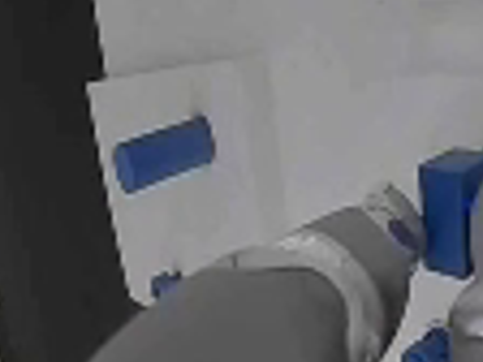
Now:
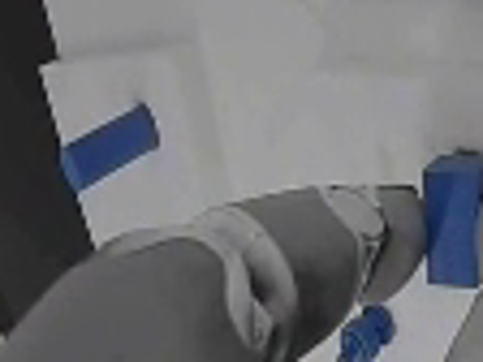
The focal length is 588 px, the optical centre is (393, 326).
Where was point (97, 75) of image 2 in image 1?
[150, 88]
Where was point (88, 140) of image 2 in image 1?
[140, 143]
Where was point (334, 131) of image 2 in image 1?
[415, 137]
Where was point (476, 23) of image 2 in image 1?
out of view
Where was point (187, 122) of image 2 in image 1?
[246, 134]
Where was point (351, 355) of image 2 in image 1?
out of view
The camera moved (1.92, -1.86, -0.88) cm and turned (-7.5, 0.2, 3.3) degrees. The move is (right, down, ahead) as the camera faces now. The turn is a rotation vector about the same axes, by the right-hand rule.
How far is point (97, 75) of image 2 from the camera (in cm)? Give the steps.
Match in image 1: (150, 88)
Lens distortion: too large to triangulate
Depth by eye ≈ 23.4 cm
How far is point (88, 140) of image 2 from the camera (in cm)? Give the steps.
Match in image 1: (140, 143)
Lens distortion: too large to triangulate
Depth by eye ≈ 19.6 cm
